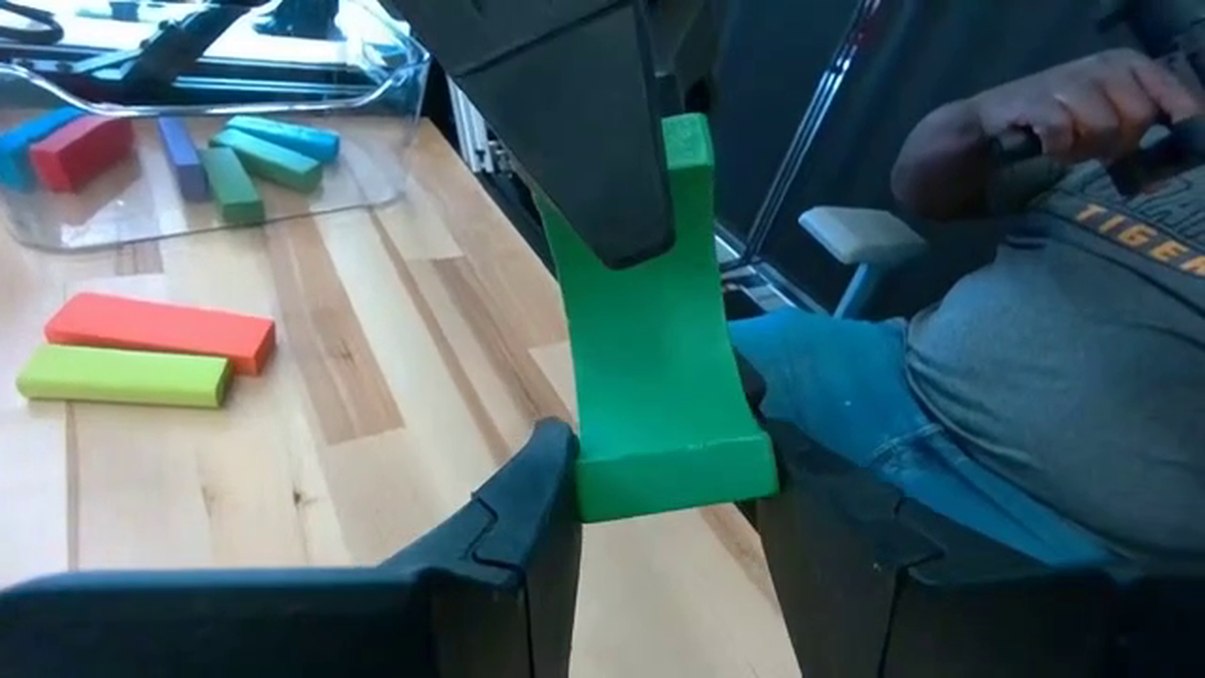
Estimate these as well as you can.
Operator: Is the breadth of the lime-green block at (68,373) smaller than 3.4 centimetres? (Y/N)
Robot: Y
Operator: What's the distance from my viewpoint to the lime-green block at (68,373)? Round it. Say it as you would aloud.
Robot: twenty-seven centimetres
